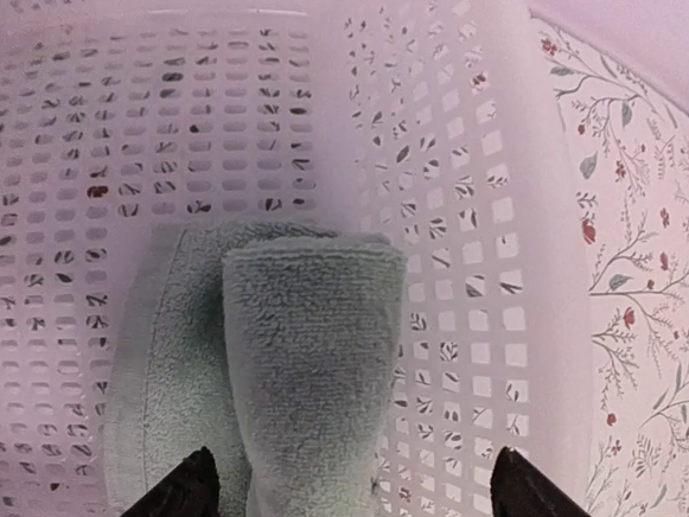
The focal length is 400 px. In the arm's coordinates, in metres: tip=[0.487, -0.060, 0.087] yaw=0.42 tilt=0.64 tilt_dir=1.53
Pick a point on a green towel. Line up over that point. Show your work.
Green towel: pixel (312, 305)
Spot straight below the gripper: (328, 443)
Offset right in the picture ≈ -0.005 m
Offset up in the picture ≈ 0.045 m
Picture right, in the arm's axes = (cos(yaw), sin(yaw)) = (cos(0.42), sin(0.42)) = (0.913, 0.408)
Picture up, in the arm's axes = (-sin(yaw), cos(yaw)) = (-0.408, 0.913)
Move = offset right × picture right + offset up × picture up = -0.005 × (0.913, 0.408) + 0.045 × (-0.408, 0.913) = (-0.023, 0.039) m
New position = tip + move = (0.487, -0.060) + (-0.023, 0.039) = (0.464, -0.021) m
Length of the move = √((-0.023)² + 0.039²) = 0.045 m
Lined up already (within 0.02 m)? 0.045 ≥ 0.02, so no
